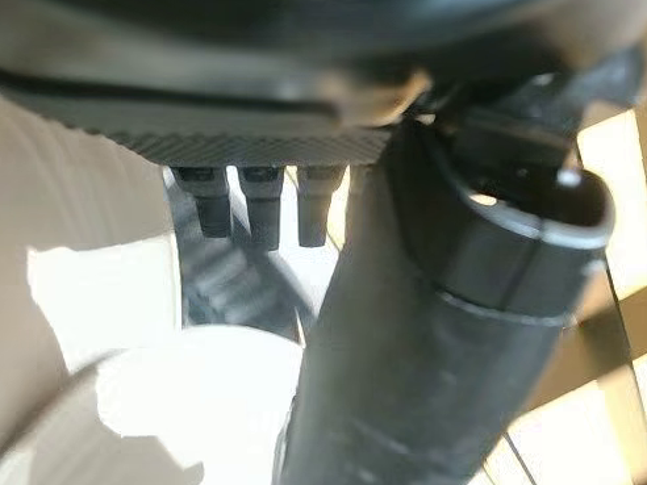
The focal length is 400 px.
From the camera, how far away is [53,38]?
0.044 metres

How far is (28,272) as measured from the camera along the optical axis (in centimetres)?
13.3

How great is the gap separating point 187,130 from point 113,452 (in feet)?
0.434

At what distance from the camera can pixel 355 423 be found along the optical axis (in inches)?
2.49

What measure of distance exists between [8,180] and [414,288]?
0.141 m

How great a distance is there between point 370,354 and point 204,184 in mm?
84

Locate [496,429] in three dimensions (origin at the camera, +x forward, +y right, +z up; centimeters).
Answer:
(6.0, 2.7, -2.9)

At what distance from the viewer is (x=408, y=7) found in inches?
1.68

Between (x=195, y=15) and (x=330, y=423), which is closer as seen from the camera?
(x=195, y=15)

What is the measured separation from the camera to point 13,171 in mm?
131

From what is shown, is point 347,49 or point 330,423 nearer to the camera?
point 347,49

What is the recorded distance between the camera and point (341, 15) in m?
0.043

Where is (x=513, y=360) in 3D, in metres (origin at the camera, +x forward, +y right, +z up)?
(0.053, 0.025, -0.016)

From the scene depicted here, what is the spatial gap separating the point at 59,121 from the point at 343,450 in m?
0.068

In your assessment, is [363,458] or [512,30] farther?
[363,458]

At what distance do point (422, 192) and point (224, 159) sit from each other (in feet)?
0.153

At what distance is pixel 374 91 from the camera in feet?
0.171

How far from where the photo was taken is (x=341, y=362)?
0.063 meters

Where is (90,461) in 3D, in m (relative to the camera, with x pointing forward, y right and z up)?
(0.129, -0.081, -0.076)

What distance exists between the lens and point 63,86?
0.050 metres

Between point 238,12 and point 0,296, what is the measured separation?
0.130 m
